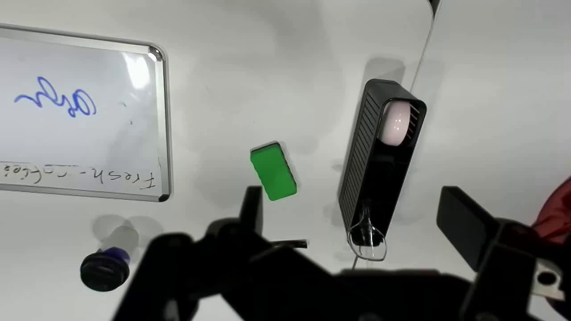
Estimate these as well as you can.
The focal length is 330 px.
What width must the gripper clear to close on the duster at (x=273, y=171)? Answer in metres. 0.060 metres
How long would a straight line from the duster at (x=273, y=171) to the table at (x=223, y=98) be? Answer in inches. 6.0 inches
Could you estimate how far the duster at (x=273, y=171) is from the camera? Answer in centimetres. 58.2 centimetres
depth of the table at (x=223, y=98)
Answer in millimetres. 535 millimetres
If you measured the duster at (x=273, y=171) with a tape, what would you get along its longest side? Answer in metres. 0.107 metres
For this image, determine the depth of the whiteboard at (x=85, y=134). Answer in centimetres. 54.5 centimetres
